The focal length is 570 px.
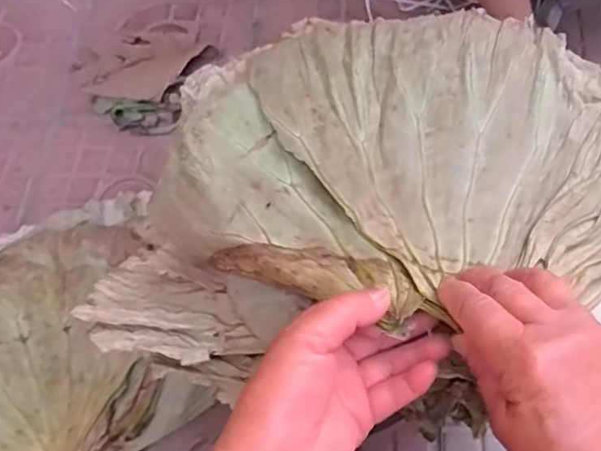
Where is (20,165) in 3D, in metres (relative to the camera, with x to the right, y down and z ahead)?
(-0.442, -0.097, 1.007)

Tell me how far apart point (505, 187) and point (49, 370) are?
0.537 meters

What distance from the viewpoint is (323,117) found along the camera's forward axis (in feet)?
1.474

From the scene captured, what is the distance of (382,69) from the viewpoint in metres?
0.469

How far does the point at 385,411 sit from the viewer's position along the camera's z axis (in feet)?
1.076

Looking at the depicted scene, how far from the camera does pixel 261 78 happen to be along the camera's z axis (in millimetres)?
483

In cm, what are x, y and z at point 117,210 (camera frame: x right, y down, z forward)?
(-24.3, -2.0, 83.2)

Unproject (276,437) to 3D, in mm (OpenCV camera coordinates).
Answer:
(-10, 101, 280)

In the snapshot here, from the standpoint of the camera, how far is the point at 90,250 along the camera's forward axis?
77.6cm

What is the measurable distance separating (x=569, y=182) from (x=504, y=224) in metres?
0.068

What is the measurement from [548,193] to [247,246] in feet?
0.733

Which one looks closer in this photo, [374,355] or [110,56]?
[374,355]

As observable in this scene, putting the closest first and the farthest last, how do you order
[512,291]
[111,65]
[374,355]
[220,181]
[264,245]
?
[512,291] < [374,355] < [264,245] < [220,181] < [111,65]

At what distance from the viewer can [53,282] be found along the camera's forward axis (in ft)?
2.493

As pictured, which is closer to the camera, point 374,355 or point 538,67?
point 374,355

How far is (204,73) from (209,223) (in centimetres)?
17.1

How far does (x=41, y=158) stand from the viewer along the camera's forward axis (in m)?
1.002

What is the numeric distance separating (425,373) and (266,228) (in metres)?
0.147

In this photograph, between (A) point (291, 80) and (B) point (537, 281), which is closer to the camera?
(B) point (537, 281)

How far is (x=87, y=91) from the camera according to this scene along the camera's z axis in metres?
1.025

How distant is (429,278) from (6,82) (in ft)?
3.242

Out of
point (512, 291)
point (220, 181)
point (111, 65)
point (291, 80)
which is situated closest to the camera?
point (512, 291)

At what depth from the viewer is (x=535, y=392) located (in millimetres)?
246
